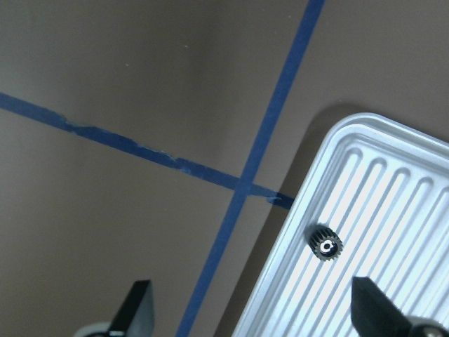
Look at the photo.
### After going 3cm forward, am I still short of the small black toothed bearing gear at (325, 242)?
yes

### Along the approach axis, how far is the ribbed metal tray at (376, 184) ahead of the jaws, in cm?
Approximately 7.8cm.

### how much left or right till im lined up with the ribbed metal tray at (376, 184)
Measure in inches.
Roughly 3.8in right for the ribbed metal tray at (376, 184).

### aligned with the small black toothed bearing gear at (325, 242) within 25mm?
no

